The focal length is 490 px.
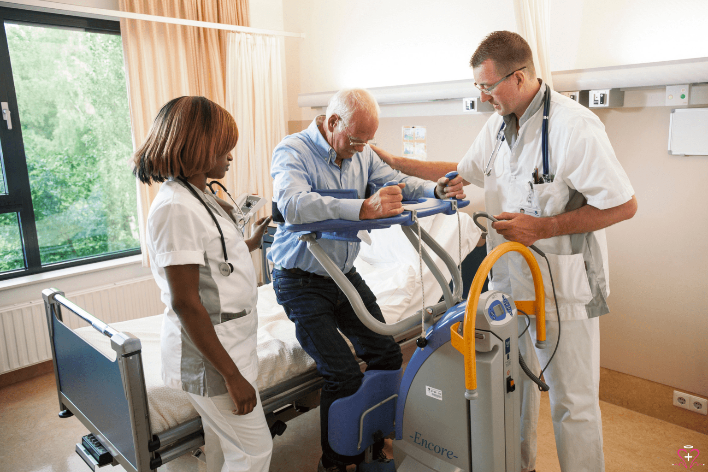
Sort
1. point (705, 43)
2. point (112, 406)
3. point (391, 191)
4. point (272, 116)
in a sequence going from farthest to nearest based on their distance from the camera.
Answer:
point (272, 116)
point (705, 43)
point (112, 406)
point (391, 191)

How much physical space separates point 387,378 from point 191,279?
3.43 ft

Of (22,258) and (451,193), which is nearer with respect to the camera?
(451,193)

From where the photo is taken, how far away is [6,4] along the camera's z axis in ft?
10.2

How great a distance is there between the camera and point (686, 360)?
255 centimetres

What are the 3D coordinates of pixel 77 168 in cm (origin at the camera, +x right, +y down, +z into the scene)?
(-209, -51, 371)

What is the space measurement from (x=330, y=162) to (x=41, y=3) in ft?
8.21

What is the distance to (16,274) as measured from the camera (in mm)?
3387

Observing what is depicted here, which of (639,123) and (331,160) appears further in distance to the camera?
(639,123)

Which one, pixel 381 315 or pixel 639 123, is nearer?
pixel 381 315

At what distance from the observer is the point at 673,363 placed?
260 centimetres

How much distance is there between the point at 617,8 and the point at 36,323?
390cm

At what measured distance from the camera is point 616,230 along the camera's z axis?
8.86 ft

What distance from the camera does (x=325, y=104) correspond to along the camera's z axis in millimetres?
4078

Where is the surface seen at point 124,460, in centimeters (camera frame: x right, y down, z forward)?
(-84, 82, 180)

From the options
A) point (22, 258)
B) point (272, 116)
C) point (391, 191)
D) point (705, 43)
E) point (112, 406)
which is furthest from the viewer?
point (272, 116)

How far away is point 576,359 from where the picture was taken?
1.80 meters

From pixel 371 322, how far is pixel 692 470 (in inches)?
69.3

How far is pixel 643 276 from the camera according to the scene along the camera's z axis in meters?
2.64

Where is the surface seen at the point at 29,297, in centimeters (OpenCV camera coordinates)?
(-217, 41, 328)

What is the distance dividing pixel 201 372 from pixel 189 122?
0.71 metres

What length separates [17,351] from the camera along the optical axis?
3.12m

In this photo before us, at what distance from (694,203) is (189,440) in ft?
8.35
